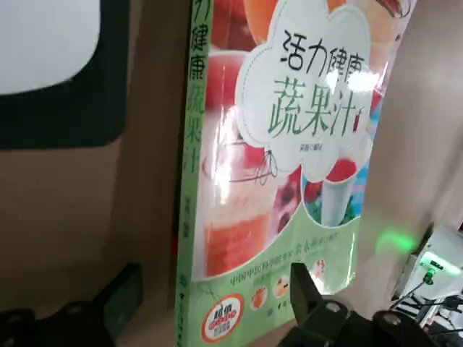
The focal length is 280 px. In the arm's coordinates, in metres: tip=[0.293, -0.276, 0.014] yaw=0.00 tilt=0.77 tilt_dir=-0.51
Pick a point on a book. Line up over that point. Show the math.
Book: at (282, 144)
Going straight down, the gripper lands at: (217, 268)
Offset right in the picture ≈ 0.048 m
Offset up in the picture ≈ 0.061 m
Picture right, in the arm's axes = (cos(yaw), sin(yaw)) = (cos(0.00), sin(0.00)) = (1.000, 0.000)
Picture up, in the arm's axes = (-sin(yaw), cos(yaw)) = (0.000, 1.000)
Move = offset right × picture right + offset up × picture up = 0.048 × (1.000, 0.000) + 0.061 × (0.000, 1.000) = (0.048, 0.061) m
Goal = tip + move = (0.293, -0.276) + (0.048, 0.061) = (0.341, -0.215) m
Distance to move = √(0.048² + 0.061²) = 0.078 m
Lined up to begin with (within 0.02 m)? 0.078 ≥ 0.02, so no
